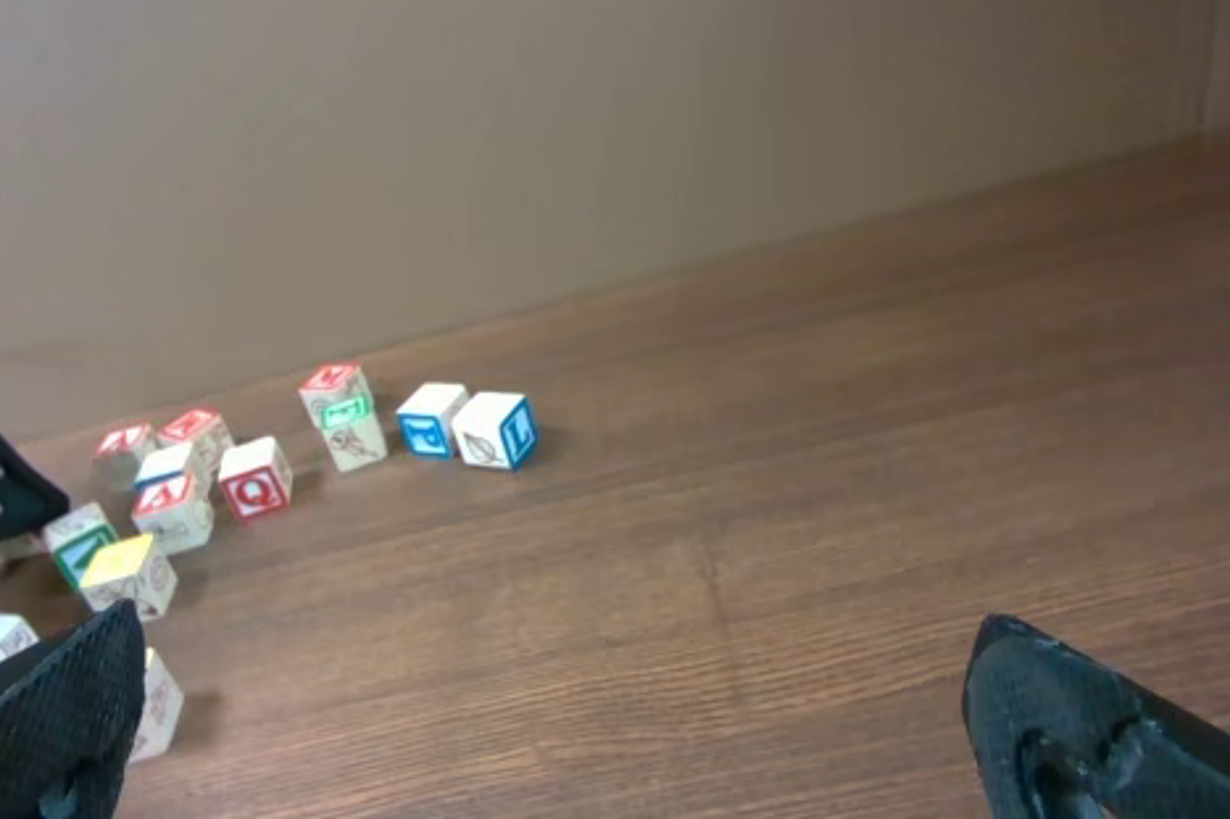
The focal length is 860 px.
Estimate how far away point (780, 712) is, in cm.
28.8
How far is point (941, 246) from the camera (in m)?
0.562
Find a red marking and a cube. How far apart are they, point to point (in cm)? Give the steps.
Red marking: pixel (198, 420), depth: about 53.3 cm
Cube: pixel (496, 433), depth: about 44.5 cm
Gap across the image: about 19.2 cm
Depth gap = 53.3 - 44.5 = 8.8 cm
Distance = sqrt(gap across the image^2 + depth gap^2) = sqrt(19.2^2 + 8.8^2) = 21.1 cm
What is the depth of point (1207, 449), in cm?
34.5
